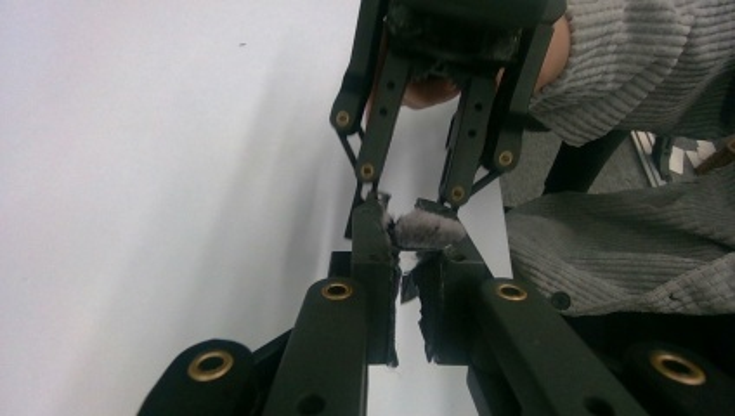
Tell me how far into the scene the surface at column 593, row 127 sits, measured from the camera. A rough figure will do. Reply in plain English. The camera is separated from the surface at column 593, row 127 by 0.27 m.
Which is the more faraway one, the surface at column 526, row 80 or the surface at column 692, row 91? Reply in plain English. Of the surface at column 526, row 80 and the surface at column 692, row 91, the more distant from the viewpoint is the surface at column 692, row 91.
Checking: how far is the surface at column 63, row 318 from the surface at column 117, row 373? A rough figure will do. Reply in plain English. The actual distance between the surface at column 63, row 318 and the surface at column 117, row 373 is close to 0.05 m.
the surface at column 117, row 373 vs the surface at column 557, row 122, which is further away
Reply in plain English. Looking at the surface at column 117, row 373 and the surface at column 557, row 122, the one further back is the surface at column 557, row 122.
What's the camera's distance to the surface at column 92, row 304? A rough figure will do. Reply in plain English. The distance between the lens and the surface at column 92, row 304 is 0.22 m.
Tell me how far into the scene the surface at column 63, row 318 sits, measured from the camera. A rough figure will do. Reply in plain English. Looking through the camera, the surface at column 63, row 318 is about 0.21 m away.
